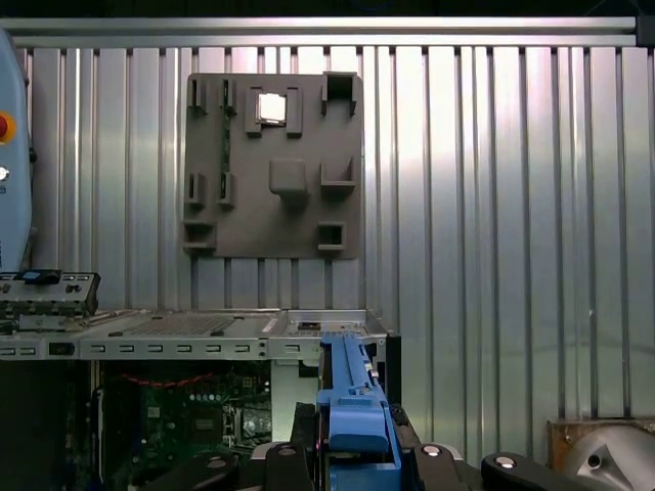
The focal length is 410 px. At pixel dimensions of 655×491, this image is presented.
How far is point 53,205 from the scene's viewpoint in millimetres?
476

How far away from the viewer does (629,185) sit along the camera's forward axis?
0.485 m

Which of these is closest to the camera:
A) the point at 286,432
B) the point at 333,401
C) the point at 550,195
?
the point at 333,401

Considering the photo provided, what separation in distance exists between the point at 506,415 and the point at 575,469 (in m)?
0.085

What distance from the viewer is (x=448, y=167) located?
1.585ft

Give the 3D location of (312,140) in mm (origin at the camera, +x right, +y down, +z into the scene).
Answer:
(-18, -128, 473)

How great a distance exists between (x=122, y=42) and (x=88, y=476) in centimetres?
50.6

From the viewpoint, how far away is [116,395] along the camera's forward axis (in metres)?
0.407

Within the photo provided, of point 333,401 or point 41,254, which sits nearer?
point 333,401

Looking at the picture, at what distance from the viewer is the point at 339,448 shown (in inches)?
4.69

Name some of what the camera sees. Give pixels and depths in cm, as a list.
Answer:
- blue bracket (353, 404): 13.4 cm

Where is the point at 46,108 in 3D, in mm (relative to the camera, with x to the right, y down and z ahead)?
(-337, -169, 479)

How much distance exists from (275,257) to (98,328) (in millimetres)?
196

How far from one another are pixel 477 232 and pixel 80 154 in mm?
482

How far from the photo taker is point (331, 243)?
45.3cm

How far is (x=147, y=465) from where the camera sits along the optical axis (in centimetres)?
45.2

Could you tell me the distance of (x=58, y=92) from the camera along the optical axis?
479 mm

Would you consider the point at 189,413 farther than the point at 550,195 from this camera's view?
No
